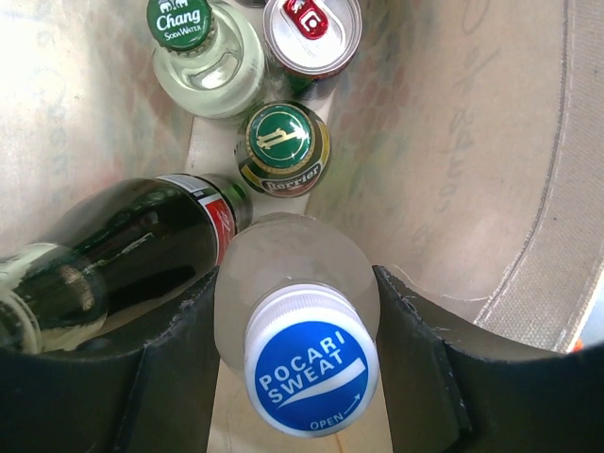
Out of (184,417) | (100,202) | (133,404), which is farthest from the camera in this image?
(100,202)

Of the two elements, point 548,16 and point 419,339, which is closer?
point 419,339

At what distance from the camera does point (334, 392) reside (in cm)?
9.1

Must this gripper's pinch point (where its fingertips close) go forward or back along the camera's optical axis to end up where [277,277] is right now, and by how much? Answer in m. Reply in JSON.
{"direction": "back", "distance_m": 0.034}

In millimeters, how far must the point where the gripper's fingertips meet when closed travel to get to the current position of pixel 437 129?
103

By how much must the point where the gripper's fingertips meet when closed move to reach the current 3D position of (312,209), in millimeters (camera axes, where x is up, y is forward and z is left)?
(35, 169, -8)

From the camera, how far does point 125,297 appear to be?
0.373ft

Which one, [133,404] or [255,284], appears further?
[255,284]

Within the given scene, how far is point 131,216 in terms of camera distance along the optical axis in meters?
0.132

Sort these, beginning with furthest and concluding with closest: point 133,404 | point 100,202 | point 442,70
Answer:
point 442,70 > point 100,202 > point 133,404

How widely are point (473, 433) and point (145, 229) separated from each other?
115mm

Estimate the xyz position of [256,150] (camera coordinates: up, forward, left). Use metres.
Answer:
(0.032, 0.148, 0.020)

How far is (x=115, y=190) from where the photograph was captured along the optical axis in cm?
14.5

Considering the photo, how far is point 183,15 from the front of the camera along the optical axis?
6.00 inches

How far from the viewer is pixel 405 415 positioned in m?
0.096

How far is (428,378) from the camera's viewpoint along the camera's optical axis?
0.076 meters

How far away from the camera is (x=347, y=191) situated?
0.910 ft

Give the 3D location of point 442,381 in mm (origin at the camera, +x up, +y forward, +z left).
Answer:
(-29, 69, -26)

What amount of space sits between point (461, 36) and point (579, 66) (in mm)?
70

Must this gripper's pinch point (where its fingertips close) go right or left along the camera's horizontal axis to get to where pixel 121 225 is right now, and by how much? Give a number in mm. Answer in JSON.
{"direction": "left", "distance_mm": 61}

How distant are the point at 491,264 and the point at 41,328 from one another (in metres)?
0.136

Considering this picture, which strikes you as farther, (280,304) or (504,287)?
(504,287)

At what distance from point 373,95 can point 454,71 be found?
97 mm

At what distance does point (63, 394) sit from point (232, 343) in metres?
0.064

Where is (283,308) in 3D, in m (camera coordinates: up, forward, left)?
(-0.019, 0.091, 0.005)

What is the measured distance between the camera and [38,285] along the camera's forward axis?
0.287 ft

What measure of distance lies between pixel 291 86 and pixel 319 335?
17.7 centimetres
